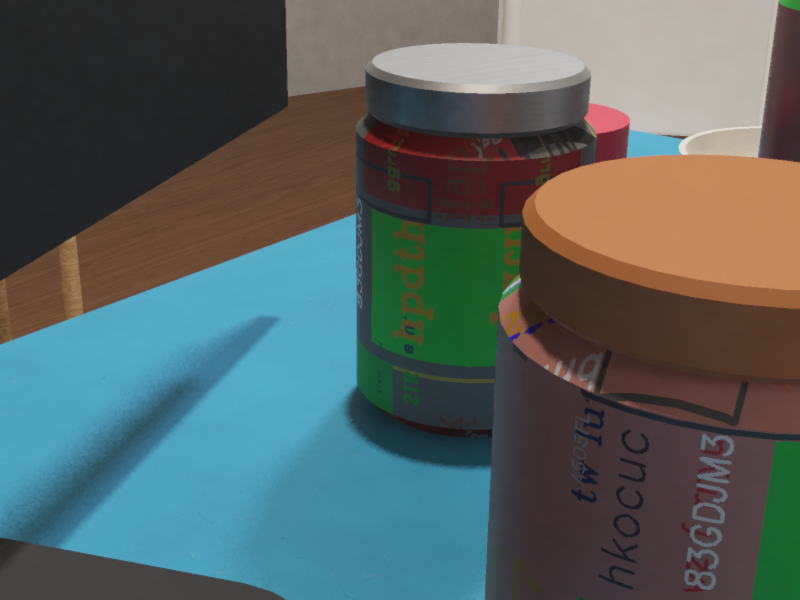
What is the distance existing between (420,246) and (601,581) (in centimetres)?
16.0

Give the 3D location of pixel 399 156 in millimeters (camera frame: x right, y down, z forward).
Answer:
(0, -40, 331)

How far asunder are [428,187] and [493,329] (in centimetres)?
4.6

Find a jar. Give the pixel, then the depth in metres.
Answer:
[452, 215], 0.329 metres

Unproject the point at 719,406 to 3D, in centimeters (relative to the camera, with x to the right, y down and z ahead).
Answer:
(4.7, 1.6, 17.3)

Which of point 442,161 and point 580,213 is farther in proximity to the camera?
point 442,161

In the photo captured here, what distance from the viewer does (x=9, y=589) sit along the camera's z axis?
0.27 metres

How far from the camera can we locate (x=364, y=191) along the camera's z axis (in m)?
0.35

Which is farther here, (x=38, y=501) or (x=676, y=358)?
(x=38, y=501)

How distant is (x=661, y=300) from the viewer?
0.17 m

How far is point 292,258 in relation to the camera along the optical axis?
0.51 meters

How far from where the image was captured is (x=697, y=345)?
0.564 feet

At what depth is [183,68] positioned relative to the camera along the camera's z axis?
0.34 meters

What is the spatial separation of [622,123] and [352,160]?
3.17 metres

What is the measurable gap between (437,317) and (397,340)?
0.02 metres

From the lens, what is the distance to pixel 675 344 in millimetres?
173

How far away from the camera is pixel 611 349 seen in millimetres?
182

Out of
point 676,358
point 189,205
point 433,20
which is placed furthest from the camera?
point 433,20
